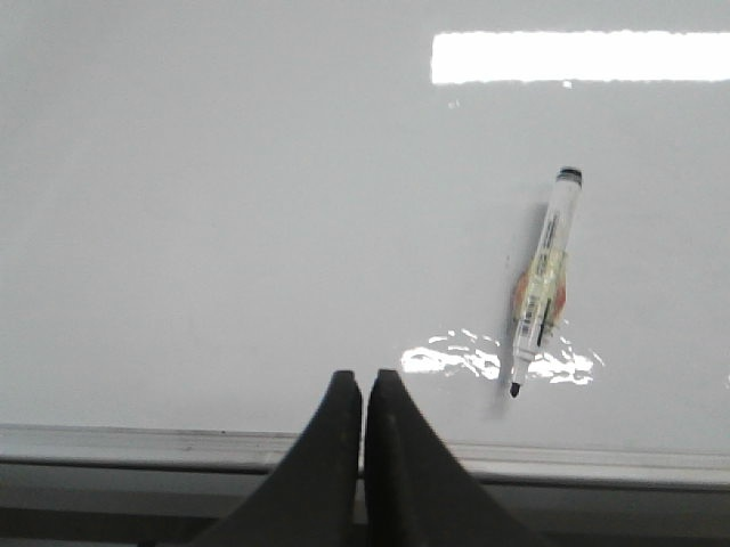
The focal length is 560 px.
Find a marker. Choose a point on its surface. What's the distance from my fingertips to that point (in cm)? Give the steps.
Where the fingertips would meet: at (363, 410), depth ≈ 11.6 cm
Marker: at (538, 308), depth ≈ 32.7 cm
Ahead = object depth − fingertip depth = 32.7 − 11.6 = 21.1 cm
Right of the fingertips ≈ 10.1 cm
Down from the fingertips ≈ 0.0 cm
Distance = √(ahead² + right² + down²) = √(21.1² + 10.1² + 0.0²) = 23.4 cm
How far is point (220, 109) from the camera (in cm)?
37.9
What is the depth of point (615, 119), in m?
0.380
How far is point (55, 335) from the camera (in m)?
0.340
